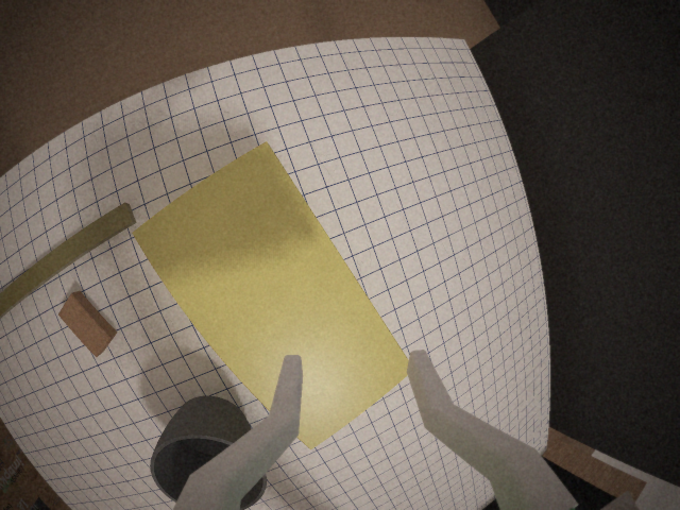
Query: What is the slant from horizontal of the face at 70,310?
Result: About 0 degrees.
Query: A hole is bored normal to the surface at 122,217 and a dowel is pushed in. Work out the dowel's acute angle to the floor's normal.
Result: About 1 degree.
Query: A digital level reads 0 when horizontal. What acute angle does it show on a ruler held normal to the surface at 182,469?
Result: About 7 degrees.
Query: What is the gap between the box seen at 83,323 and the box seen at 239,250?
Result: About 8.2 cm.
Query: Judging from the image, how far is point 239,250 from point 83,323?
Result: About 15.8 cm.
